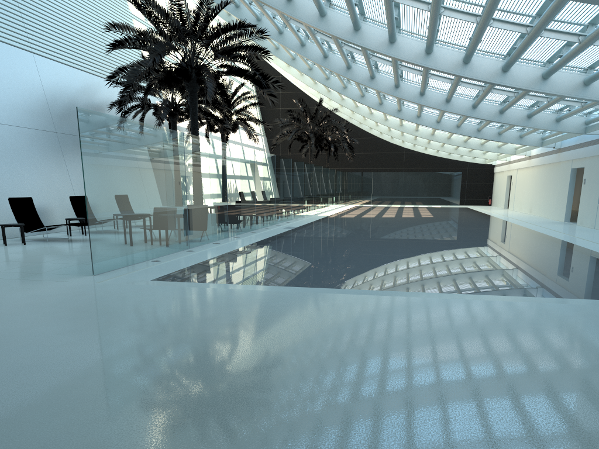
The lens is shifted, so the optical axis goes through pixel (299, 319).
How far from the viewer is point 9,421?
3267mm

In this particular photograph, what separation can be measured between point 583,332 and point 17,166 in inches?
624

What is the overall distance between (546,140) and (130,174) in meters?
20.2

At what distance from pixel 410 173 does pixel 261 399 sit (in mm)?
40816

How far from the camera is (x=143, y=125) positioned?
32.4ft

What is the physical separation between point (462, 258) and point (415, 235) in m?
5.34

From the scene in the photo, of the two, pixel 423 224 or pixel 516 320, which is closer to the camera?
pixel 516 320

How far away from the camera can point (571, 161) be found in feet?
71.6

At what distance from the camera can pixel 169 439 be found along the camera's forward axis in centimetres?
304

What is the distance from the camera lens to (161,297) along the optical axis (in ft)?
22.6

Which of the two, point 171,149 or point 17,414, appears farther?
point 171,149

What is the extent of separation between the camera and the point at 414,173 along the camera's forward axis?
4131 centimetres

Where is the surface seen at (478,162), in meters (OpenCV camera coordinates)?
(14.37, -12.56, 40.89)

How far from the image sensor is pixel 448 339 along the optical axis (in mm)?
5060

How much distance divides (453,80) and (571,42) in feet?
17.1

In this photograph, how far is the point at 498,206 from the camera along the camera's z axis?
38718mm

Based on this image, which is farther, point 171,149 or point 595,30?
point 171,149

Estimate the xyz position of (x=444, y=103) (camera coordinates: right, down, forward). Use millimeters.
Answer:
(5227, -7809, 18413)

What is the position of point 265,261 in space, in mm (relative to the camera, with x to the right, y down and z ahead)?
(-715, -1219, 10657)

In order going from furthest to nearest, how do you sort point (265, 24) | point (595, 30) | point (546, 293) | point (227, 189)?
point (265, 24) → point (227, 189) → point (595, 30) → point (546, 293)

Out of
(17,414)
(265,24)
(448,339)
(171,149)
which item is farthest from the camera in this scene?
(265,24)

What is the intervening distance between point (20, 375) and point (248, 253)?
26.6ft

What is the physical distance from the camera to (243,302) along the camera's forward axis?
664 centimetres
